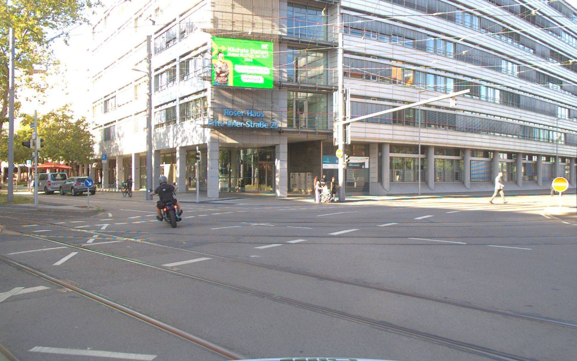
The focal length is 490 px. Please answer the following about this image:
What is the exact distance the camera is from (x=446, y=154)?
4728cm

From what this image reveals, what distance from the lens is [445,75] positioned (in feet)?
149

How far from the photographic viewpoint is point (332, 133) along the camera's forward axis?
1529 inches

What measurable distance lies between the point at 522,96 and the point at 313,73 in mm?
29616

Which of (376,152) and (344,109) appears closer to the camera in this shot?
(344,109)

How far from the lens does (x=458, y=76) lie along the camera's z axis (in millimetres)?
46578

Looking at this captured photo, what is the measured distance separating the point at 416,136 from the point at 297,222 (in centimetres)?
2898

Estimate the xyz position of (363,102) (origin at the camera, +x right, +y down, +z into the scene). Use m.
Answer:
(5.65, -5.81, 39.20)

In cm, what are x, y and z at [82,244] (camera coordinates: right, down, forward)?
(-465, 141, 1074)

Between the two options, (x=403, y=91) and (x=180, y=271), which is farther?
(x=403, y=91)

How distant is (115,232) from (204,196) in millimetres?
23772

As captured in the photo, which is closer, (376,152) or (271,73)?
(271,73)

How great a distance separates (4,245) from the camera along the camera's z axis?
10489mm

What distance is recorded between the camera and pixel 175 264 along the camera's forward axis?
8.26 meters

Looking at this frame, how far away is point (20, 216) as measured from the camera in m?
18.9

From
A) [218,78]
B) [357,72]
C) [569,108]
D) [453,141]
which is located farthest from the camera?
[569,108]

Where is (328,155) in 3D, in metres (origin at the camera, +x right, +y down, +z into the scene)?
(2.96, -1.71, 40.20)

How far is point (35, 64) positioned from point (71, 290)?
25.7 m

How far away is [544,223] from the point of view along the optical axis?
605 inches

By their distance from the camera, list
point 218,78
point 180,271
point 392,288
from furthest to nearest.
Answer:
point 218,78 > point 180,271 > point 392,288

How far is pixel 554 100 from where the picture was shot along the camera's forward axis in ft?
207

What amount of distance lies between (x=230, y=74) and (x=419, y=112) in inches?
688

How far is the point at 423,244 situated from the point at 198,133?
94.2 feet
